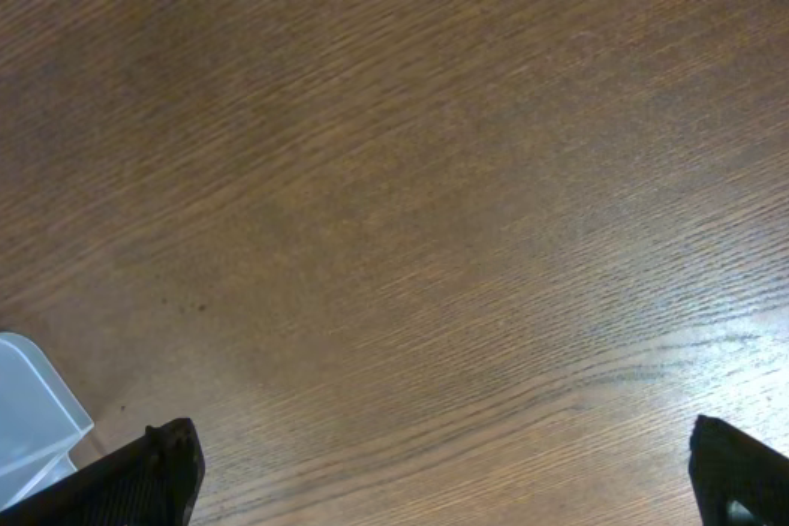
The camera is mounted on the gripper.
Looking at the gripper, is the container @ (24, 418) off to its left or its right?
Left.

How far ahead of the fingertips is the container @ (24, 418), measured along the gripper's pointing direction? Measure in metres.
0.136 metres.

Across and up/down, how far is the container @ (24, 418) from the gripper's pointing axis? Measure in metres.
Left by 0.230 metres, down by 0.117 metres.

